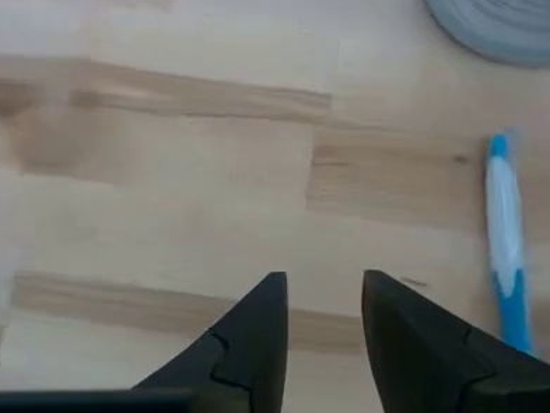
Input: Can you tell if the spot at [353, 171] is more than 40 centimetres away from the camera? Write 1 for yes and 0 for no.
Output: 0
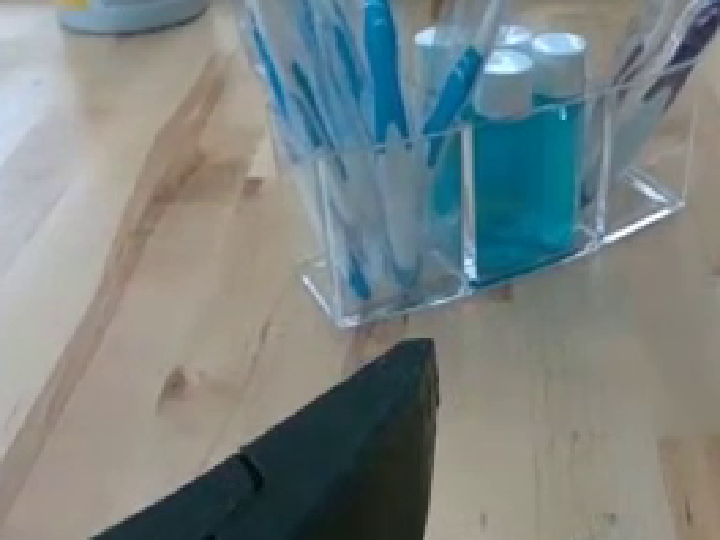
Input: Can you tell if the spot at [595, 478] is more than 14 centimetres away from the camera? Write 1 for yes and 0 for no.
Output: 1
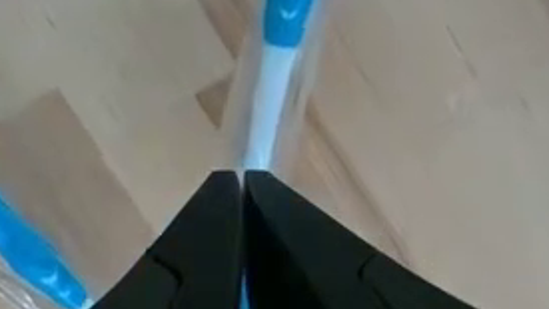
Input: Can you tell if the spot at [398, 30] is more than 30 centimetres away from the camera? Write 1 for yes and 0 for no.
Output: 0
